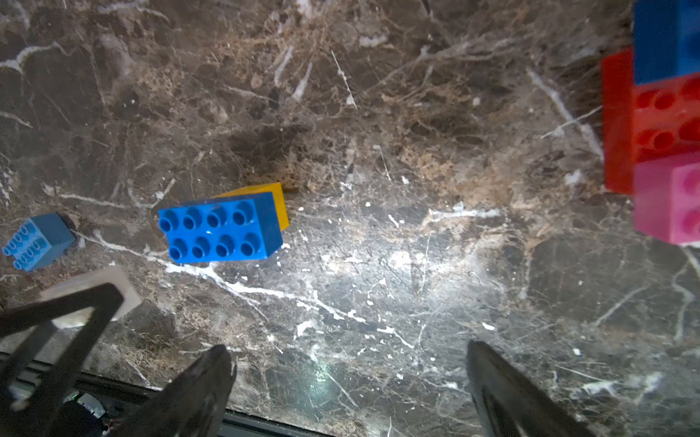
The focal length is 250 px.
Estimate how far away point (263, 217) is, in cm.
13.1
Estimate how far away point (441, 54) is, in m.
0.138
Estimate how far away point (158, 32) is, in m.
0.172
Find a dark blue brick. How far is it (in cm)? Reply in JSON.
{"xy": [222, 228], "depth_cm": 13.3}
